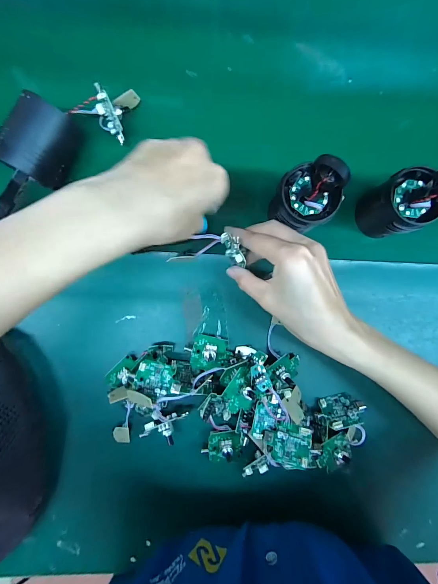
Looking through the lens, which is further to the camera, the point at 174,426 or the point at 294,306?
the point at 174,426

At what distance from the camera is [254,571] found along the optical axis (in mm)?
219

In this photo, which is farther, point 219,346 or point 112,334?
point 112,334

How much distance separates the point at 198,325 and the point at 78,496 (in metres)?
0.223

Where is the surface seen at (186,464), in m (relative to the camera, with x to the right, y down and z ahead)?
(-0.034, 0.182, 0.294)

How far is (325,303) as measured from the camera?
0.217 metres

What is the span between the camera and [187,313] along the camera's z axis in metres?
0.301

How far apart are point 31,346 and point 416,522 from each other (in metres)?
0.475

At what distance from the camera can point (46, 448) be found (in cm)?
28.3

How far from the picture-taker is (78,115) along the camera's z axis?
10.79 inches

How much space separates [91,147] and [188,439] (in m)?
0.327

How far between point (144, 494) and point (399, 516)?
0.296m

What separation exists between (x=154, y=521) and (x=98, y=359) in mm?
186

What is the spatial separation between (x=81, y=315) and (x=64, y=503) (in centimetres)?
19.9

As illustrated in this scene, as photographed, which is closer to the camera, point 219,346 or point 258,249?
point 258,249

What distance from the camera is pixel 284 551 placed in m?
0.239

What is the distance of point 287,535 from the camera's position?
10.27 inches

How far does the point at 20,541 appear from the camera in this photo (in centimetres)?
28.6

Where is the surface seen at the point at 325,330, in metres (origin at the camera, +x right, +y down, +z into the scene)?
(0.082, 0.030, 0.217)

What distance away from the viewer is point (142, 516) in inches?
11.82

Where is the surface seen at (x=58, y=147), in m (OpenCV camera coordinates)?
(-0.151, -0.136, 0.268)
